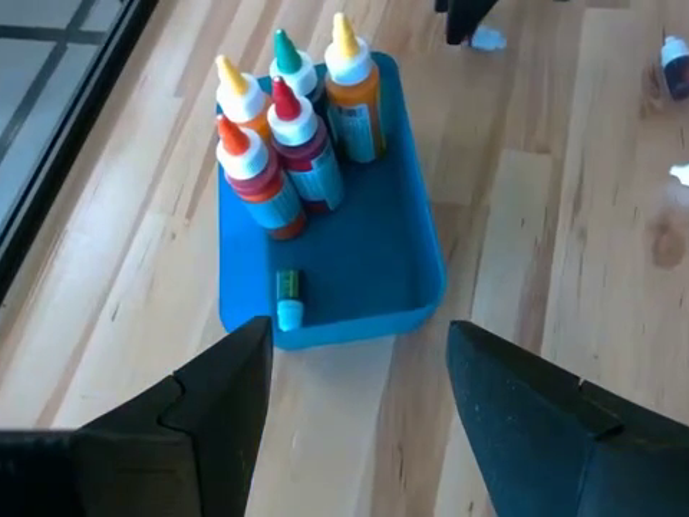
Pick the one closer to the gripper's fingertips: the blue tub @ x=366, y=252 or the tiny vial @ x=678, y=62? Answer in JSON.

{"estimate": "blue tub"}

Measured against the orange bottle @ x=244, y=101, does the tiny vial @ x=678, y=62 sit left or right in the frame? Answer in JSON.

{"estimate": "right"}

Which is it in the photo: is the orange bottle @ x=244, y=101 up or down from the blue tub @ x=366, y=252? Answer in JSON.

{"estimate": "up"}

Does the gripper overshoot the orange bottle @ x=244, y=101 with its fingertips when it advances 4 inches in its pointing direction? Answer in JSON.

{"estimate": false}

